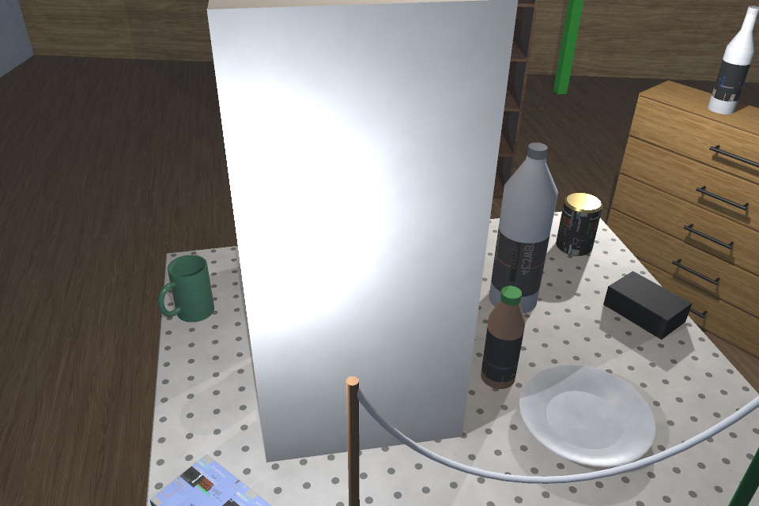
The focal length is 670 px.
Work out how far the plate seen at column 587, row 415 is from the camera's viewpoint. Measure in millimetres.
=> About 1012mm
Could you tell me how far apart the mug seen at column 188, row 289 and the box seen at column 647, row 304 really are? Measure in millimetres.
=> About 791mm
Quick one: depth of the bottle seen at column 524, row 228? Measure in millimetres.
=> About 1104mm
Say which is more distant from the camera: the spot at pixel column 382, row 224 or the box seen at column 647, row 304.
=> The box seen at column 647, row 304
Looking at this photo, what's the depth of the mug seen at column 188, row 289? Measure in millimetres.
=> About 1137mm
How far is the spot at pixel column 136, row 454 from me, looking through this camera? Measure in millimetres.
=> About 1815mm
Is the spot at pixel column 597, row 402 more remote from the camera than the spot at pixel column 136, row 350? Write 1 for yes and 0 for no.
=> 0
